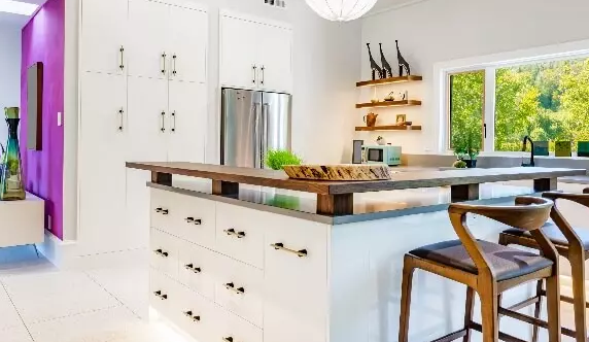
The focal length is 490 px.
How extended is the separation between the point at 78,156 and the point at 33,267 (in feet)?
3.53

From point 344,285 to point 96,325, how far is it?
1951 millimetres

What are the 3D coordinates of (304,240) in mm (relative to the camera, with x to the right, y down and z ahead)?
(36, 247, 1756)

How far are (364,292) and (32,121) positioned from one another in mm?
4521

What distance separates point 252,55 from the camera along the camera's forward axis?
17.3ft

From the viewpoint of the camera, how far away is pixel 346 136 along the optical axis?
6355mm

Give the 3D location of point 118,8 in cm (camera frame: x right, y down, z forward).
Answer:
(-158, -147, 439)

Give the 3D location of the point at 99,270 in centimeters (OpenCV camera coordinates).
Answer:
(-168, 85, 430)

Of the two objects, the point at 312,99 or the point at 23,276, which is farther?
the point at 312,99

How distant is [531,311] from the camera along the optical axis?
8.44ft

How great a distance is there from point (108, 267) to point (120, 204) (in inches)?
22.1

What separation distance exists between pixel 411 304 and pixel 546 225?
3.12ft

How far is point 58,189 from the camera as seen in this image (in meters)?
4.42

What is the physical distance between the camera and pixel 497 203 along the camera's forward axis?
2.36 meters

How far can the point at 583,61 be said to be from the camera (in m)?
4.37

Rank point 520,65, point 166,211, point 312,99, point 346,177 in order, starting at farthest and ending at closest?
1. point 312,99
2. point 520,65
3. point 166,211
4. point 346,177

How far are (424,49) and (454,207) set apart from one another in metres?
4.38

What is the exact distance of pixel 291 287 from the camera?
1822 millimetres

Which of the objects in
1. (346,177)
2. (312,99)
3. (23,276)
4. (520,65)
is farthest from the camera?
(312,99)

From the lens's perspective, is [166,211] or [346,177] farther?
[166,211]

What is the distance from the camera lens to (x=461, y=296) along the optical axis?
2.13m

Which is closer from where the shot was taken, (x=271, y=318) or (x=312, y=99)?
(x=271, y=318)

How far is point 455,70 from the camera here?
540 centimetres
